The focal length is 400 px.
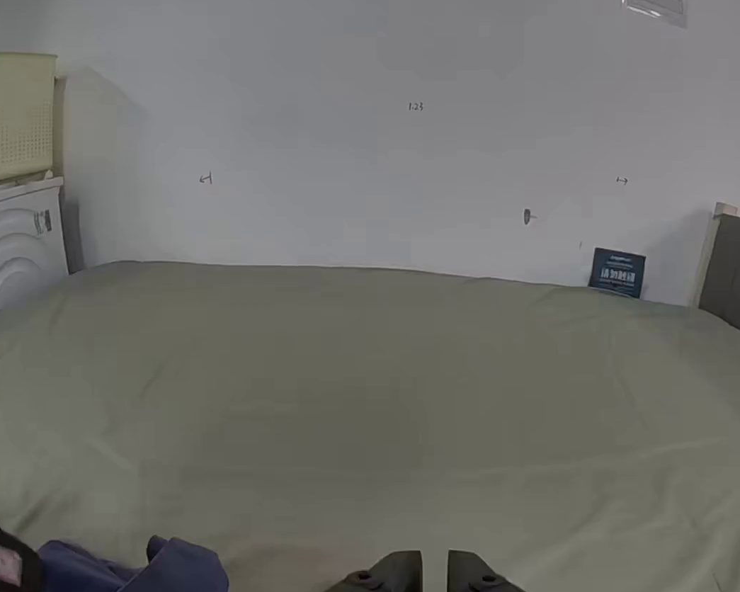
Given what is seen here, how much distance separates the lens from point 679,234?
99.1cm

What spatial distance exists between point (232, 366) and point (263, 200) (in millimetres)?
784

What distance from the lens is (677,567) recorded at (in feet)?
0.661

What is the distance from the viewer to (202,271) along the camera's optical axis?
3.622 feet

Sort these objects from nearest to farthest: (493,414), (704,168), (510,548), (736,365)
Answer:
(510,548) < (493,414) < (736,365) < (704,168)

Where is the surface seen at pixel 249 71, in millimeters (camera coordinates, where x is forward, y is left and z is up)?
(1096, 378, 689)

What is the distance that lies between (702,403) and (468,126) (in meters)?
0.901

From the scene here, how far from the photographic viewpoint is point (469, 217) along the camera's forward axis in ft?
3.657

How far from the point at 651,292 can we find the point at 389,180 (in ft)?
2.868

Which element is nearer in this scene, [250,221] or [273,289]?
[273,289]

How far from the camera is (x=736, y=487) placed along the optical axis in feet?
0.877

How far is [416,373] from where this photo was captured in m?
0.520

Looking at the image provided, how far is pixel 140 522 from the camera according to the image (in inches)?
10.60

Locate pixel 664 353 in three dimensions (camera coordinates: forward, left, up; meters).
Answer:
(0.587, -0.526, -0.083)

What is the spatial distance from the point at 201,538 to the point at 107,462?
0.159 meters

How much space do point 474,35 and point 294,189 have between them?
67.3 cm

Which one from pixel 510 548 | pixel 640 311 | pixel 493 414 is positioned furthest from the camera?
pixel 640 311

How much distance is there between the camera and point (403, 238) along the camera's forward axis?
1.163 meters

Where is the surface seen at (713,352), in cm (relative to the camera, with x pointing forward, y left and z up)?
(58.7, -66.7, -7.8)

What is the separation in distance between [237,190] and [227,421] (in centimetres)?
95.6

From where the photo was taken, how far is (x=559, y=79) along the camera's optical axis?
3.142ft

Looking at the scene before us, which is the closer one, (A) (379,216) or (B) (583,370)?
(B) (583,370)

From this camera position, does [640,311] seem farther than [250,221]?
No
